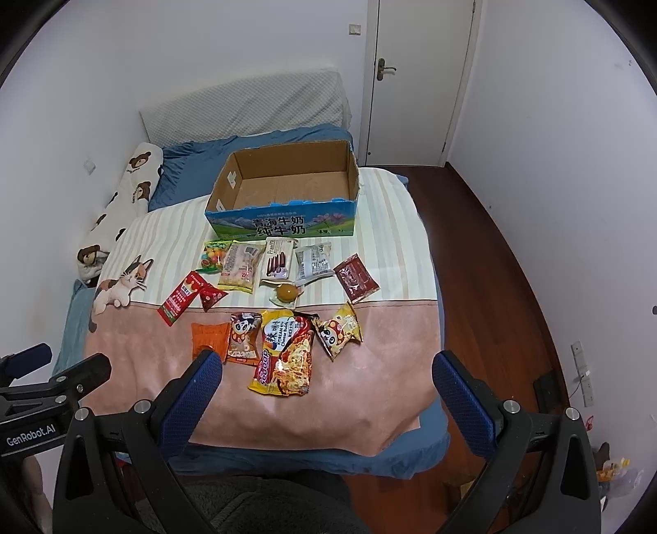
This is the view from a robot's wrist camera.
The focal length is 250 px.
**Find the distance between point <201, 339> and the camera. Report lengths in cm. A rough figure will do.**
Around 46 centimetres.

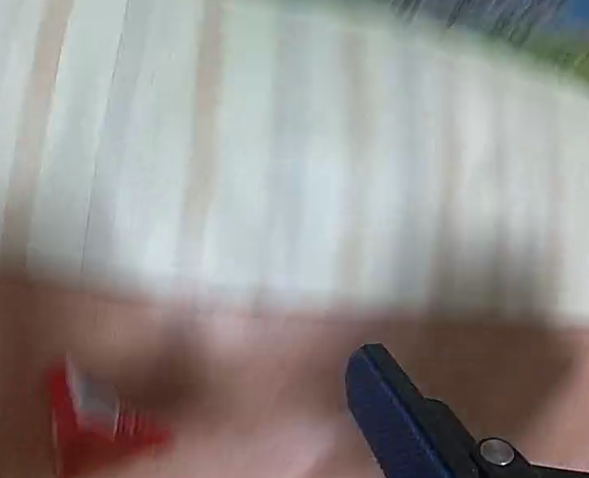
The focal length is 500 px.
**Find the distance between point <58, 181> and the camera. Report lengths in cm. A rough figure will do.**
Around 21 centimetres.

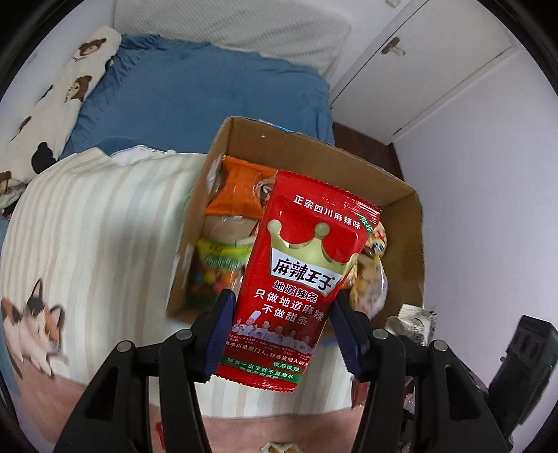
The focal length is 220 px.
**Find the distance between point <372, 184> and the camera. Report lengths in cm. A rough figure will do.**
Around 32 centimetres.

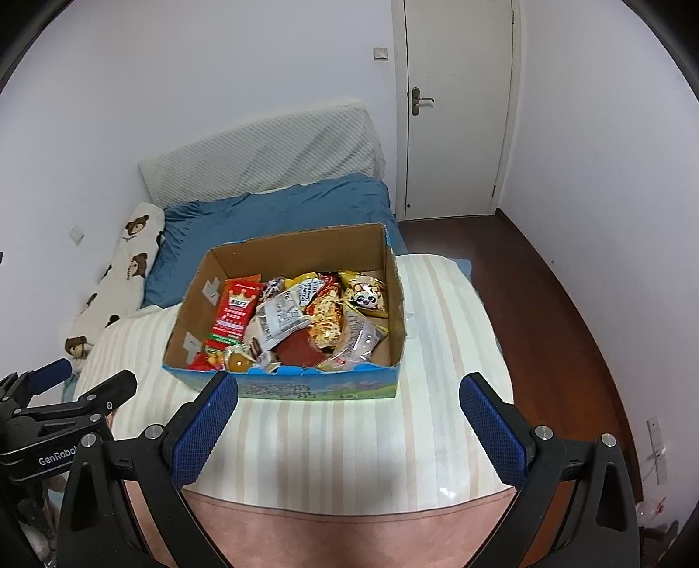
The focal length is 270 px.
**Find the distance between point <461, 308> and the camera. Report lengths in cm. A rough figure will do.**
Around 46 centimetres.

